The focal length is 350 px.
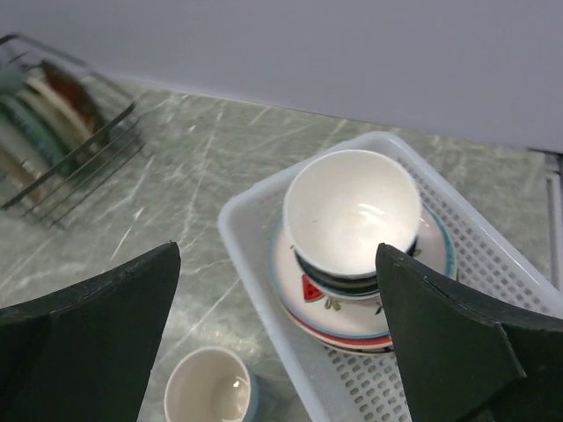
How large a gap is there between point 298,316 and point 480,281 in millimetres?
217

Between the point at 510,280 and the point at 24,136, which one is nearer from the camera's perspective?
the point at 510,280

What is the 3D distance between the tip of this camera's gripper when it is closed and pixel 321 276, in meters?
0.169

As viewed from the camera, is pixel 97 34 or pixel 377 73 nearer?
pixel 377 73

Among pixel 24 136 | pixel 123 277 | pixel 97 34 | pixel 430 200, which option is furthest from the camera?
pixel 97 34

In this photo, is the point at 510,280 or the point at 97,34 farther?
the point at 97,34

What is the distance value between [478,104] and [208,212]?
450 mm

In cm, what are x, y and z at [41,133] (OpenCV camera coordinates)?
(-38.1, -11.8, 52.9)

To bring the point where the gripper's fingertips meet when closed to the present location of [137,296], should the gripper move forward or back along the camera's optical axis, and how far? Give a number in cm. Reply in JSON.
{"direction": "back", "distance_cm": 4.0}

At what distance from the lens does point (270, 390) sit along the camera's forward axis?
40.8 centimetres

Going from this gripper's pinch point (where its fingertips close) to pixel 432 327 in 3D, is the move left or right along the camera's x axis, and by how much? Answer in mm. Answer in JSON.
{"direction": "right", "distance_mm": 43}

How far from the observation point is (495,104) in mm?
514

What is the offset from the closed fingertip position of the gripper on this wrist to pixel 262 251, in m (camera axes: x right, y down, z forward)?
(-0.030, 0.040, 0.325)

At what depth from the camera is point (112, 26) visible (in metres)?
0.625

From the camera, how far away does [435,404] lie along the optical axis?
0.292ft

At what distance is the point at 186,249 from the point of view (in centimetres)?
51.9

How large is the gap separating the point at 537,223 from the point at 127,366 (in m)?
0.556

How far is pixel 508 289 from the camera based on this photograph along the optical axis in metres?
0.370

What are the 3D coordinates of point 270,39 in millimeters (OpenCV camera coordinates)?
(-28, -269, 544)

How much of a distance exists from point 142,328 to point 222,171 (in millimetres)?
494

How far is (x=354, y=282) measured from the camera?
29.5 centimetres

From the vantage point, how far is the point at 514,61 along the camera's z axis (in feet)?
1.488

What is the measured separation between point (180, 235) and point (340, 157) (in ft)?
1.029

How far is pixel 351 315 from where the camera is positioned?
0.374 m

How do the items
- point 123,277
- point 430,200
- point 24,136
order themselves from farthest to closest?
point 24,136, point 430,200, point 123,277

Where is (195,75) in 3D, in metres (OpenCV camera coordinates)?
(-0.179, -0.259, 0.666)

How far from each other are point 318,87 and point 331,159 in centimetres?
31.7
